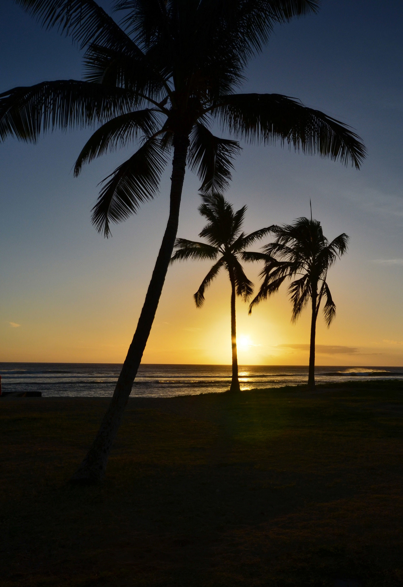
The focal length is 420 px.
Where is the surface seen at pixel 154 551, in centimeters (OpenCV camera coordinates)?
(-44, 241, 394)

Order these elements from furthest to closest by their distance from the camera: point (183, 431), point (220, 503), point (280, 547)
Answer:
point (183, 431) → point (220, 503) → point (280, 547)

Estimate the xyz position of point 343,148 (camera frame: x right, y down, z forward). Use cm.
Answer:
(248, -253, 737)

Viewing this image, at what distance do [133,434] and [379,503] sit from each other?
6402 mm

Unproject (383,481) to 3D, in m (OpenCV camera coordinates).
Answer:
(2.58, 2.67, 5.98)

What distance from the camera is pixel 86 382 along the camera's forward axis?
4934 centimetres

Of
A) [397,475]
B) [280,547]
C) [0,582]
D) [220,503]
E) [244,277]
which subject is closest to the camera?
[0,582]

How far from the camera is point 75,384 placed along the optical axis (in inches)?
1770

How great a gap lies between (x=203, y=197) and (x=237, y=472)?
17.0m

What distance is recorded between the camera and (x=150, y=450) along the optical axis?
8.30m

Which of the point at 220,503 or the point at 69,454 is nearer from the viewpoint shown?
the point at 220,503

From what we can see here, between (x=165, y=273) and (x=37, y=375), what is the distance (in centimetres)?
6845

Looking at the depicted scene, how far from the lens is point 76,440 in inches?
364

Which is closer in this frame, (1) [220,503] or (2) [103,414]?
(1) [220,503]

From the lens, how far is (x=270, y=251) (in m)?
21.2

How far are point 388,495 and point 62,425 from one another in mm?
8442

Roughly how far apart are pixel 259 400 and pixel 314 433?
26.3 feet

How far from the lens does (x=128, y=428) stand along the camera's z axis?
10953mm

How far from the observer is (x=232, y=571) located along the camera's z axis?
11.4ft

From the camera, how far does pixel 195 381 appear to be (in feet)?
197

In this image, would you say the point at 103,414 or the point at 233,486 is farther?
the point at 103,414

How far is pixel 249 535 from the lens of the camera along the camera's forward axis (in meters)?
4.27

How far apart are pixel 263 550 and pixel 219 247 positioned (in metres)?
18.8
